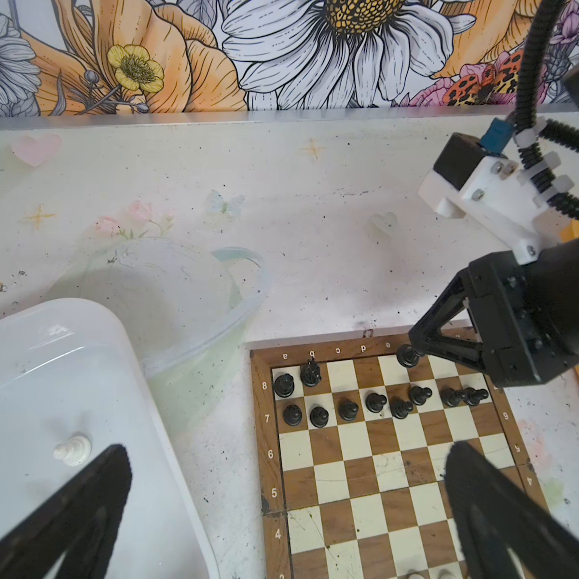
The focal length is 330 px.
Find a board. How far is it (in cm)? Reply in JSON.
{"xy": [357, 517], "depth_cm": 25.4}
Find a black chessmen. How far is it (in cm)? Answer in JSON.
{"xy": [283, 384], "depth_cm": 27.5}
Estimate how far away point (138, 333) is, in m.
0.308
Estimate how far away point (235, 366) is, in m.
0.307
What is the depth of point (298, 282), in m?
0.353
